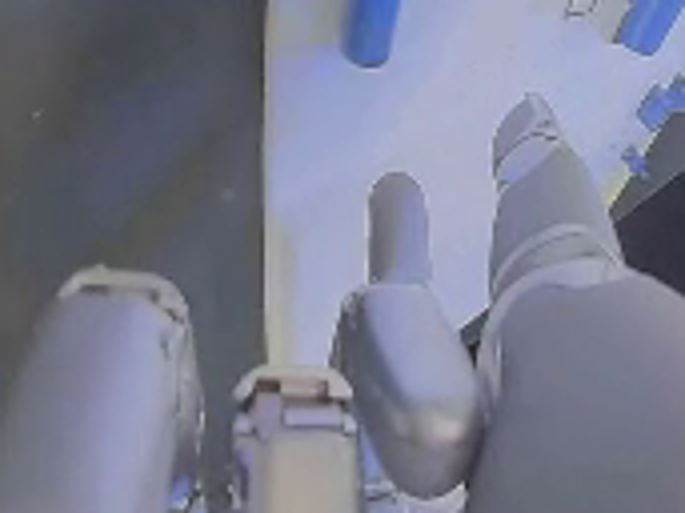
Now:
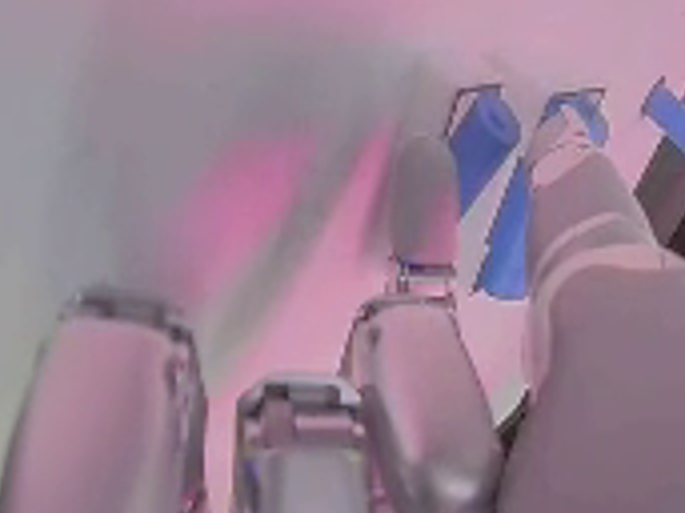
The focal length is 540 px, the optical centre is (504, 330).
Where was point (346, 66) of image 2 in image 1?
out of view
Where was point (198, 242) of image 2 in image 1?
out of view
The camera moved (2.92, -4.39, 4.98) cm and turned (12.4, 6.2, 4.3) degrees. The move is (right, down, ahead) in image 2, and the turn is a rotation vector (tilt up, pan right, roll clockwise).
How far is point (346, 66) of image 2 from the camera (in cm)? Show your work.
Match in image 1: out of view, so can't triangulate
Depth by eye ~ 10.4 cm
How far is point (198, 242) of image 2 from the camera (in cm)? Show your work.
Match in image 1: out of view, so can't triangulate
Depth by eye ~ 9.8 cm
